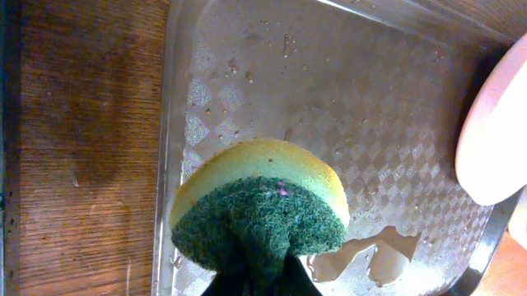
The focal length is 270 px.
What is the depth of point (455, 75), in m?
0.218
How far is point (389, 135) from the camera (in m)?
0.201
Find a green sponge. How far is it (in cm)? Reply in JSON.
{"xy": [260, 220], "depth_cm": 7.6}
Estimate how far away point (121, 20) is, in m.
0.108
